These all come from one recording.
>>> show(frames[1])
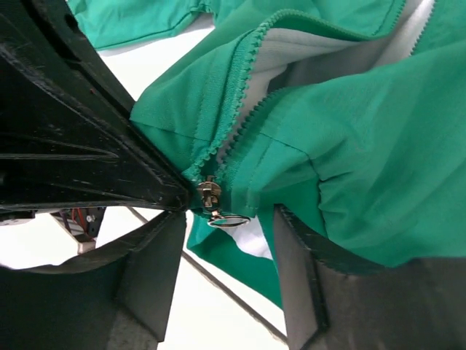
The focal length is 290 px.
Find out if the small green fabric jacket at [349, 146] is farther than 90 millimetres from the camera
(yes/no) yes
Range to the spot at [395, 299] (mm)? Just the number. 38
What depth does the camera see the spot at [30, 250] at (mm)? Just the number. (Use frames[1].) 590
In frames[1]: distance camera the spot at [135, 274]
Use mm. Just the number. 77
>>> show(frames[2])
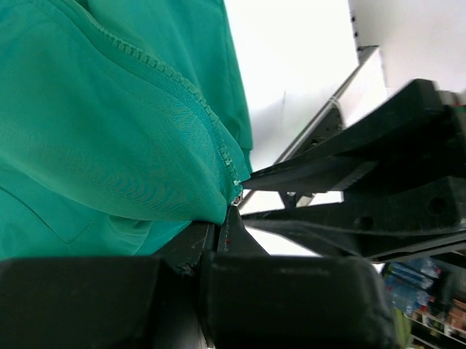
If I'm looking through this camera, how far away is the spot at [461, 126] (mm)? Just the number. 129
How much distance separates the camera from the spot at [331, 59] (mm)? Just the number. 487
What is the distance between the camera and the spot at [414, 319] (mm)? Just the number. 3247
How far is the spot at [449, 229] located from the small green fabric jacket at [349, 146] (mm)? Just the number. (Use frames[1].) 120
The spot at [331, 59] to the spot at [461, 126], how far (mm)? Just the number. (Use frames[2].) 406
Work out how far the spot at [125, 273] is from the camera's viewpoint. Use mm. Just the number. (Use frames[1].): 71
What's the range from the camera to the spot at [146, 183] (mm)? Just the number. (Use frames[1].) 118
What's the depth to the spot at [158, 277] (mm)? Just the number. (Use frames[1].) 98
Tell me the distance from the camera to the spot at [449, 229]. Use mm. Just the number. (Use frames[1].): 197
